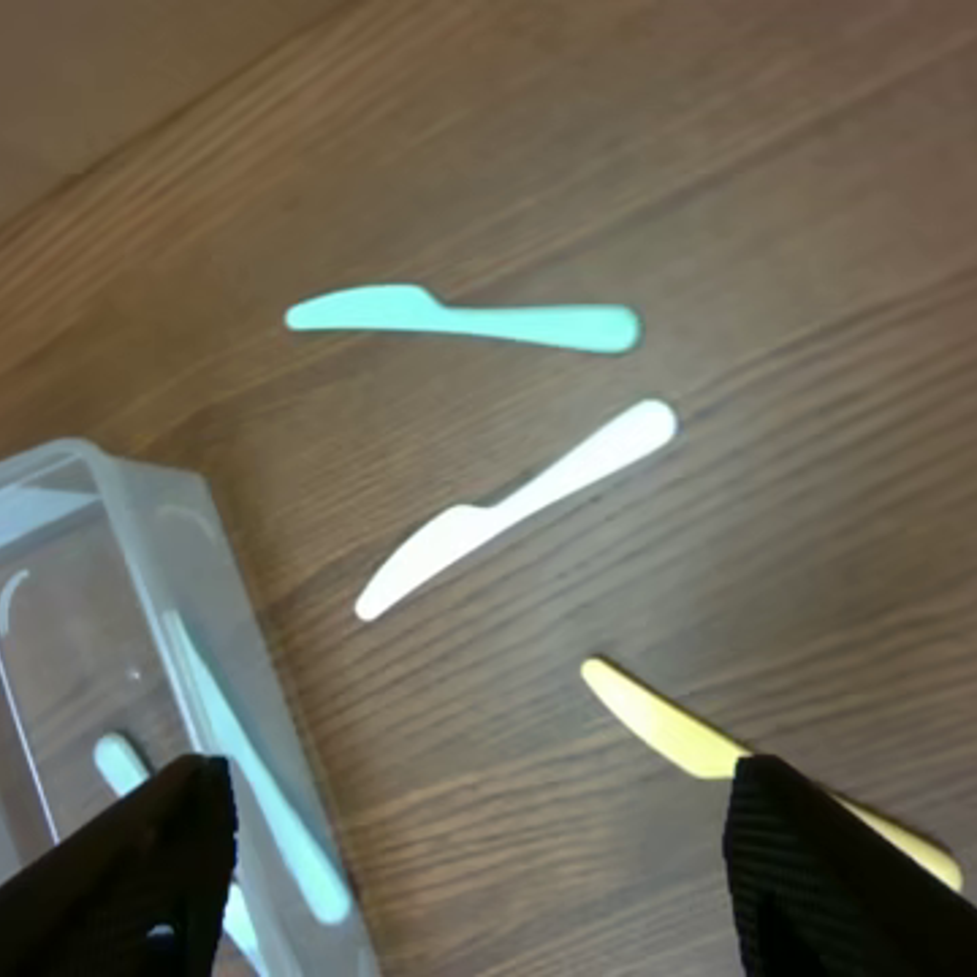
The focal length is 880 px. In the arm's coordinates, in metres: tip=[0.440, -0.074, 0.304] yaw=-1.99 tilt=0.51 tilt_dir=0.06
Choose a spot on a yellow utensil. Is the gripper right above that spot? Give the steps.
Yellow utensil: pixel (685, 742)
Where the gripper would land: (641, 574)
Error right in the image ≈ 0.020 m
Error up in the image ≈ -0.074 m
Image right, in the arm's axes = (cos(yaw), sin(yaw)) = (cos(-1.99), sin(-1.99)) = (-0.407, -0.913)
Image up, in the arm's axes = (-sin(yaw), cos(yaw)) = (0.913, -0.407)
Move = error right · image right + error up · image up = 0.020 · (-0.407, -0.913) + (-0.074) · (0.913, -0.407) = (-0.076, 0.012) m
Target = tip + move = (0.440, -0.074) + (-0.076, 0.012) = (0.364, -0.062) m
Distance to move = √((-0.076)² + 0.012²) = 0.077 m
Lined up (within 0.02 m)? 0.077 ≥ 0.02, so no
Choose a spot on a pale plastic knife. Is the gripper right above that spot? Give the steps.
Pale plastic knife: pixel (639, 432)
Where the gripper would land: (641, 574)
Error right in the image ≈ -0.001 m
Error up in the image ≈ 0.064 m
Image right, in the arm's axes = (cos(yaw), sin(yaw)) = (cos(-1.99), sin(-1.99)) = (-0.407, -0.913)
Image up, in the arm's axes = (-sin(yaw), cos(yaw)) = (0.913, -0.407)
Move = error right · image right + error up · image up = -0.001 · (-0.407, -0.913) + 0.064 · (0.913, -0.407) = (0.059, -0.025) m
Target = tip + move = (0.440, -0.074) + (0.059, -0.025) = (0.499, -0.099) m
Distance to move = √(0.059² + (-0.025)²) = 0.064 m
Lined up (within 0.02 m)? 0.064 ≥ 0.02, so no
